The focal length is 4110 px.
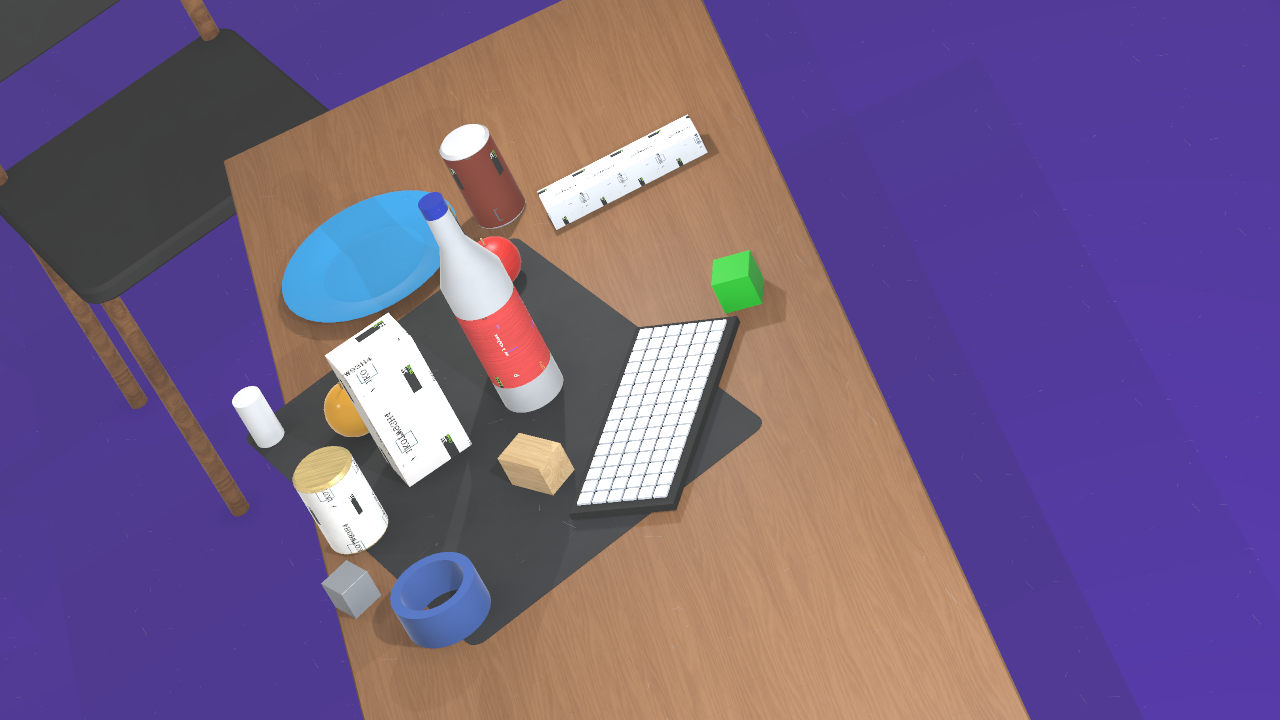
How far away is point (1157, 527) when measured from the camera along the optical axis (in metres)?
5.225

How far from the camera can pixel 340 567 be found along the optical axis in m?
4.640

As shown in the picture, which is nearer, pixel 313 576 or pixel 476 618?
pixel 476 618

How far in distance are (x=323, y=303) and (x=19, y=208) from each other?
996 millimetres

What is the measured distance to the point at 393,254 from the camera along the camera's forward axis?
16.783 feet

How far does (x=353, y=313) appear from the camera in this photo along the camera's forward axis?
503.7 centimetres

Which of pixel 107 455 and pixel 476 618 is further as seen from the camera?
pixel 107 455

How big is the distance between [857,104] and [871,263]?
38.1 centimetres

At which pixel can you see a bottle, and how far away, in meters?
[492, 314], 4.691 meters

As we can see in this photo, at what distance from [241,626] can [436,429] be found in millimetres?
1132

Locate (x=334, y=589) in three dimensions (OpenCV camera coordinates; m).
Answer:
(-0.343, 0.258, 4.615)

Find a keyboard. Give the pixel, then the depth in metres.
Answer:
(655, 418), 4.656 metres

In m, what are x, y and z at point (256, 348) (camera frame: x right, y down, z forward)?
(-0.585, -0.018, 6.271)

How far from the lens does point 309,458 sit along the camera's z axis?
4.691 metres

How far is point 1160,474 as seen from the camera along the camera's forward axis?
17.371 feet

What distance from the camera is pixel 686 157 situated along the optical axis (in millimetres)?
5020

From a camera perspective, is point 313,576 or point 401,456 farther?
point 313,576

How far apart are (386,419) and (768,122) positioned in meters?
1.617

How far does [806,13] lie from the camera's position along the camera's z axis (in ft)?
20.877
